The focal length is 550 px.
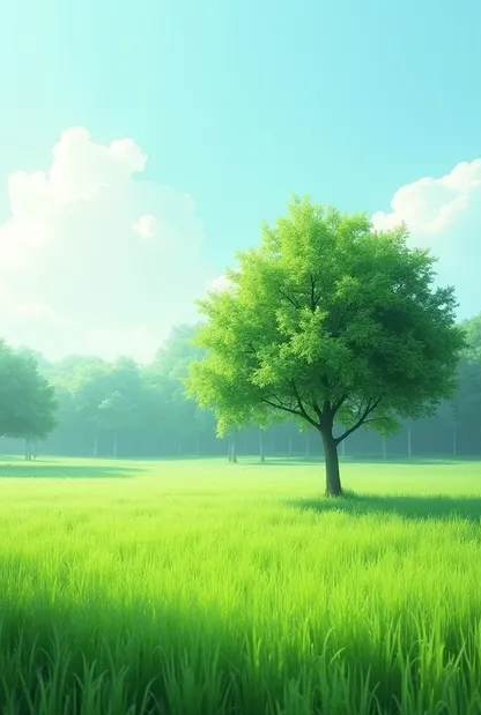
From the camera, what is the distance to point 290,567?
274 inches

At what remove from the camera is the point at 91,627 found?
151 inches

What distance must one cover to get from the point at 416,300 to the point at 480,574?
60.4ft

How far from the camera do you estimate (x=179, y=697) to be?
2.64m

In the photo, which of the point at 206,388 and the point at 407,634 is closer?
the point at 407,634

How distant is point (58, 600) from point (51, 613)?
1.61 feet

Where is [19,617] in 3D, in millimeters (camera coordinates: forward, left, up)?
(4245, 1734, -2038)

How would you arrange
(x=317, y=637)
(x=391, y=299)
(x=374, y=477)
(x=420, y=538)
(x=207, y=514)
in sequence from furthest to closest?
(x=374, y=477), (x=391, y=299), (x=207, y=514), (x=420, y=538), (x=317, y=637)

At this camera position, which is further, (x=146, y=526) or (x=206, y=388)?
(x=206, y=388)

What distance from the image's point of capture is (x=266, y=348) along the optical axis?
21457 mm

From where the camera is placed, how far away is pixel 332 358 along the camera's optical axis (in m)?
20.0

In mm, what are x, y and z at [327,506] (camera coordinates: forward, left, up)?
(18915, -3024, -5164)

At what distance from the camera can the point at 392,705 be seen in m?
3.09

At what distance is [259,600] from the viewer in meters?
4.55

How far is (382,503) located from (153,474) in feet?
99.9

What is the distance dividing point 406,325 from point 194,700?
21469mm

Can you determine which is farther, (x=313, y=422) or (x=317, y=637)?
(x=313, y=422)

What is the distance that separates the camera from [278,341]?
23.2 meters

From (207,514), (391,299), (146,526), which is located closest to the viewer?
(146,526)

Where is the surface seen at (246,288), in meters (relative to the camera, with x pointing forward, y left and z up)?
(24.16, -0.28, 3.04)

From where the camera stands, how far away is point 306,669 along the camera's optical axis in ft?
10.6

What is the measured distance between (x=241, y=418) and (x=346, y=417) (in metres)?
5.95

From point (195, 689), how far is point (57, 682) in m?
0.83
